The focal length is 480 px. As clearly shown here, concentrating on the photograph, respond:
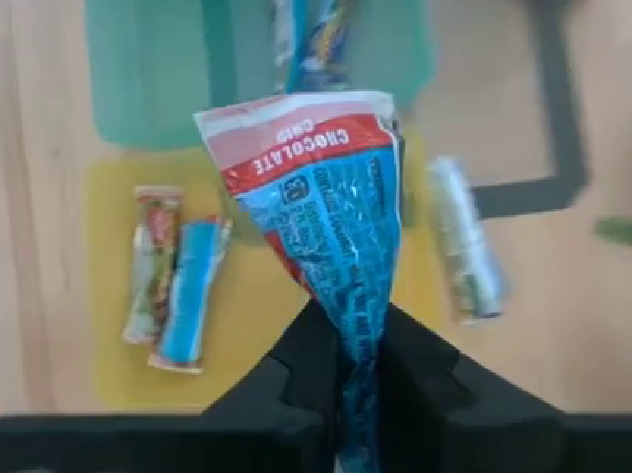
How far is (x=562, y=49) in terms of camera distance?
388mm

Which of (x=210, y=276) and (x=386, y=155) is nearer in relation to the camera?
(x=386, y=155)

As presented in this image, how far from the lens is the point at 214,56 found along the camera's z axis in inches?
16.53

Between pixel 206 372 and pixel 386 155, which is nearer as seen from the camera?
pixel 386 155

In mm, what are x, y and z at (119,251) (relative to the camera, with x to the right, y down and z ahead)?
(-176, 13, 411)

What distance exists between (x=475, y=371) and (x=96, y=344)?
1.363 feet

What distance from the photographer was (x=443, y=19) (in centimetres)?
40.1

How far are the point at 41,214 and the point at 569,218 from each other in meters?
0.461

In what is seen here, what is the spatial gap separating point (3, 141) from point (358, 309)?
48.2 cm

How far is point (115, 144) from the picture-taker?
16.70 inches

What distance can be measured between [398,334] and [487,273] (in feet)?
0.996

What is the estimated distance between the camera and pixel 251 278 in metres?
0.400

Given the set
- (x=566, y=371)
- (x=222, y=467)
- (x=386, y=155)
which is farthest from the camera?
(x=566, y=371)

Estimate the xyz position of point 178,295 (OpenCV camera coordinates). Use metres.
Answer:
(-0.113, 0.048, 0.381)

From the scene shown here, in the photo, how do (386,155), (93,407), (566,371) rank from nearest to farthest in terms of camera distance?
1. (386,155)
2. (566,371)
3. (93,407)

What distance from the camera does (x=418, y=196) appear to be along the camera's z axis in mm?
379

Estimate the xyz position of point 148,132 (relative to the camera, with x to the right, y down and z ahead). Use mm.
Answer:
(-153, -95, 421)

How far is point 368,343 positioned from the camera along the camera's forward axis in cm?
8.6

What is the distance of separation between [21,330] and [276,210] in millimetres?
440

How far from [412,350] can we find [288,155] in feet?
0.129

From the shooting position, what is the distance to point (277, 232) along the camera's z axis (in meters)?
0.085

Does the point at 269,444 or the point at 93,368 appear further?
the point at 93,368

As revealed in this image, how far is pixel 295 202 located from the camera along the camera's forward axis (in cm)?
8.3
